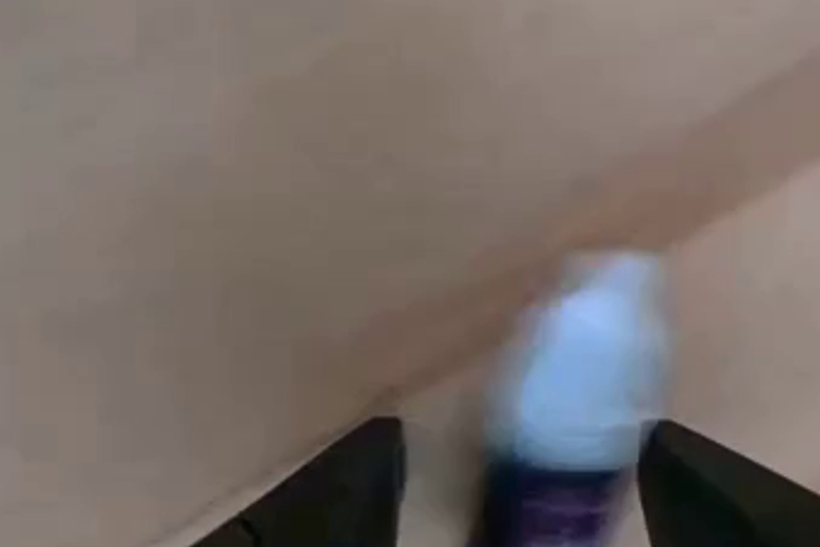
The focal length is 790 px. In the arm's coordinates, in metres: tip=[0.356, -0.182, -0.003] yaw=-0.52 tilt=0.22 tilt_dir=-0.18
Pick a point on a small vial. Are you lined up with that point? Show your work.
Small vial: pixel (572, 400)
Spot straight below the gripper: (524, 461)
Offset right in the picture ≈ 0.005 m
Offset up in the picture ≈ 0.009 m
Picture right, in the arm's axes = (cos(yaw), sin(yaw)) = (cos(-0.52), sin(-0.52)) = (0.868, -0.497)
Picture up, in the arm's axes = (-sin(yaw), cos(yaw)) = (0.497, 0.868)
Move = offset right × picture right + offset up × picture up = 0.005 × (0.868, -0.497) + 0.009 × (0.497, 0.868) = (0.009, 0.005) m
New position = tip + move = (0.356, -0.182) + (0.009, 0.005) = (0.365, -0.177) m
Length of the move = √(0.009² + 0.005²) = 0.010 m
Lined up (within 0.02 m)? 0.010 < 0.02, so yes
